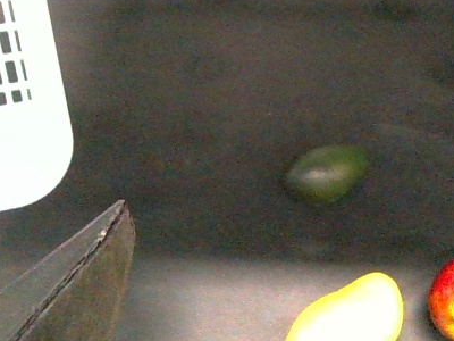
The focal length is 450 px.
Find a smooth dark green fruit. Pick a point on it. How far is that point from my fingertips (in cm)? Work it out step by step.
Where the fingertips would meet: at (306, 212), depth ≈ 10.0 cm
Smooth dark green fruit: at (327, 173), depth ≈ 45.6 cm
Forward = object depth − fingertip depth = 45.6 − 10.0 = 35.6 cm
Right of the fingertips ≈ 4.9 cm
Down from the fingertips ≈ 4.0 cm
Total distance = √(forward² + right² + down²) = √(35.6² + 4.9² + 4.0²) = 36.2 cm
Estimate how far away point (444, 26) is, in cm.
64.9
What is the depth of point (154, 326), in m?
0.415
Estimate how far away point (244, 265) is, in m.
0.445
